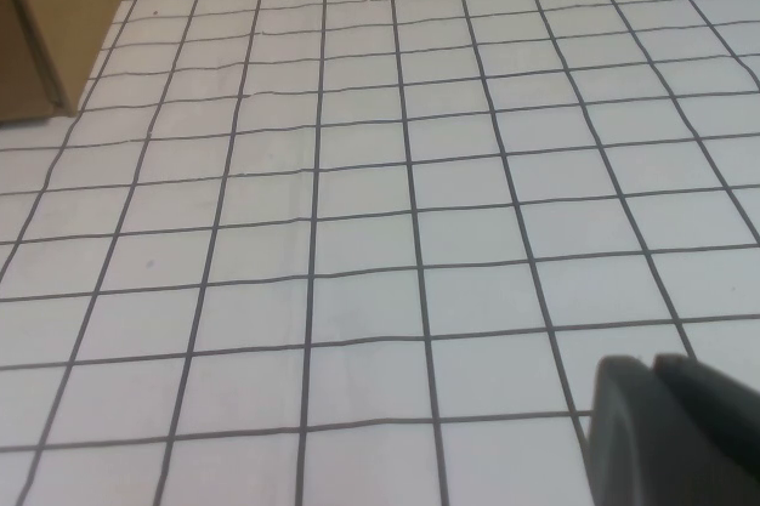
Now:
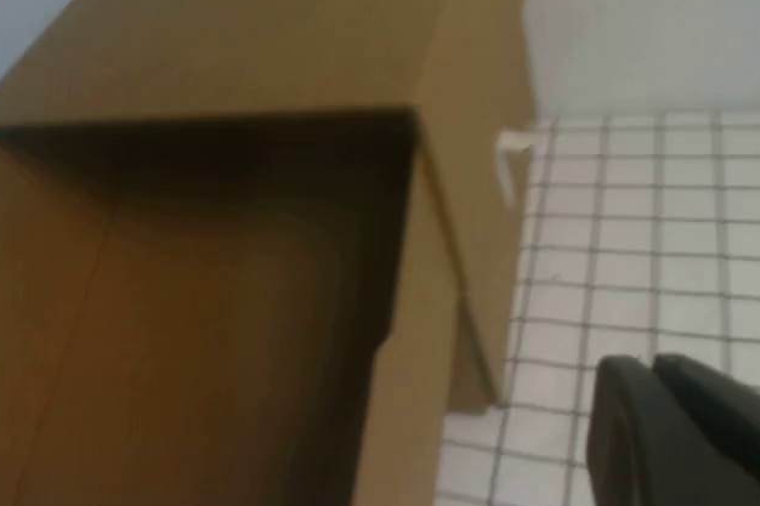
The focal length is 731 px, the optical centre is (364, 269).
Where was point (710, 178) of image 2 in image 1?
out of view
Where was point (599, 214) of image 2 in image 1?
out of view
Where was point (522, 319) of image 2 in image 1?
[108, 51]
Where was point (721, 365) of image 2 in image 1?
[316, 51]
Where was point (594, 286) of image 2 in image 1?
[191, 21]
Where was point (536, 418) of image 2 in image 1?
[113, 116]
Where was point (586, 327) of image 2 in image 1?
[180, 46]
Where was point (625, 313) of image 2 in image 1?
[222, 33]
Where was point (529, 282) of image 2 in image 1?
[120, 26]
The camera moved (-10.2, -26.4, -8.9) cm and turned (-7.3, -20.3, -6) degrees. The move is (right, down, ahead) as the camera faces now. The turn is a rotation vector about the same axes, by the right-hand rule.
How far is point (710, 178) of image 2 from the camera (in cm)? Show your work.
Match in image 1: out of view, so can't triangulate
Depth by eye: about 64.7 cm
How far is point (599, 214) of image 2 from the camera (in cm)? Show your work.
Match in image 1: out of view, so can't triangulate
Depth by eye: about 65.3 cm
